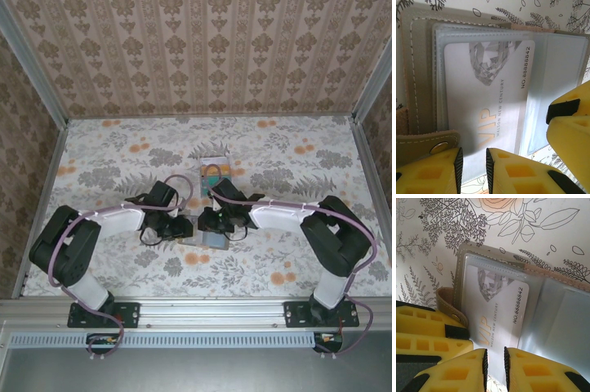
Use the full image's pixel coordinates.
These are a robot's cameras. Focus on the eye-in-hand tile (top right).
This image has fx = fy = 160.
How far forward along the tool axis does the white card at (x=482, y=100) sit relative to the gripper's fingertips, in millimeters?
7 mm more.
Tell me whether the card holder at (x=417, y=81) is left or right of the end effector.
Going by the photo, left.
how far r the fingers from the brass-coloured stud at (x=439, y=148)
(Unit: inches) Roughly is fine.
My estimate: 1 in.
